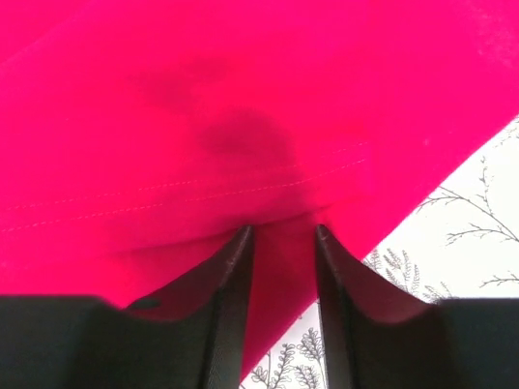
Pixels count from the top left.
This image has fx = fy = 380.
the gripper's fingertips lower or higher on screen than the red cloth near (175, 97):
lower
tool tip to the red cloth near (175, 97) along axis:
1.2in
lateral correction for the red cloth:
1.5in left
